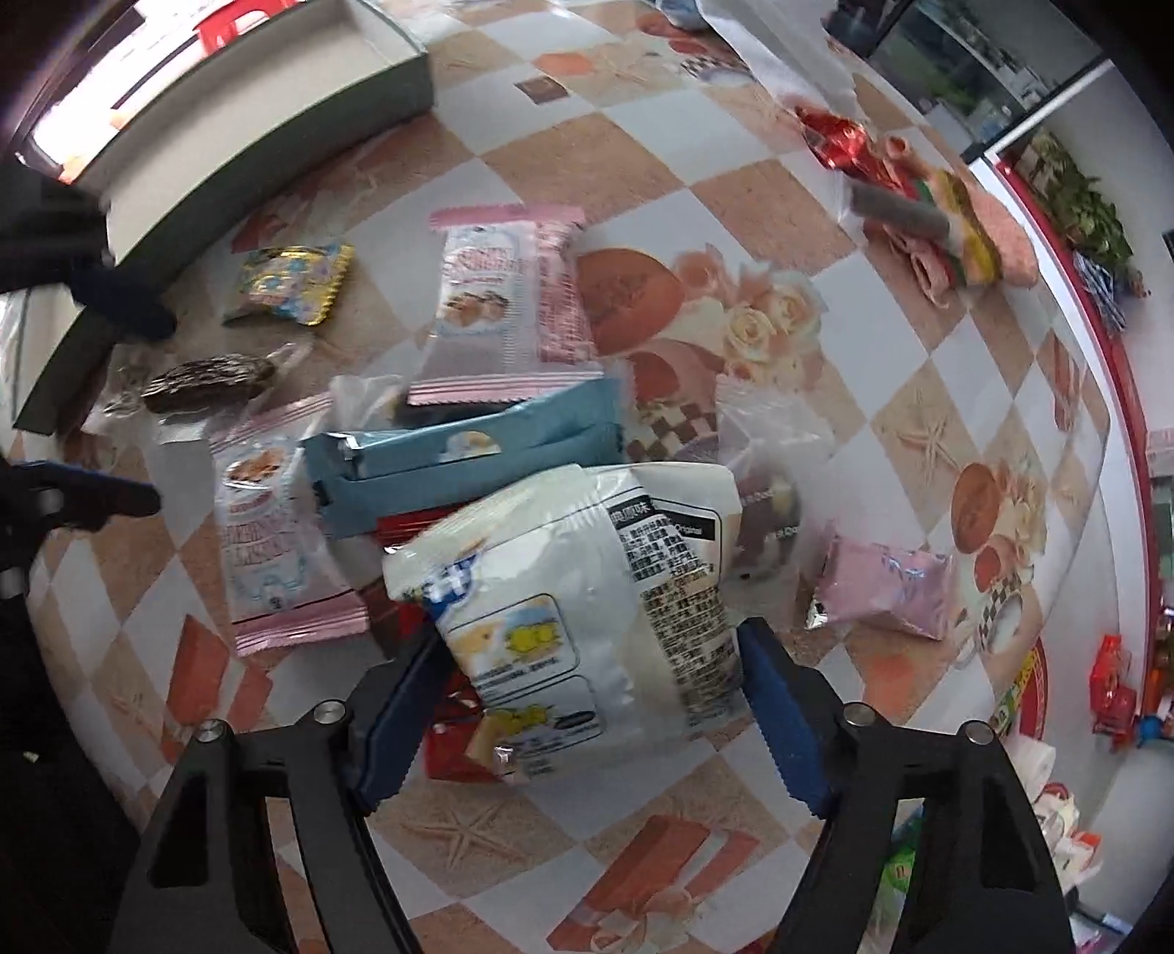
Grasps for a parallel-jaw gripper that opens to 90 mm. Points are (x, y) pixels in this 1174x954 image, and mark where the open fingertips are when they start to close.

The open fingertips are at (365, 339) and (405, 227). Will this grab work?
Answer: No

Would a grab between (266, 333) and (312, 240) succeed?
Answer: Yes

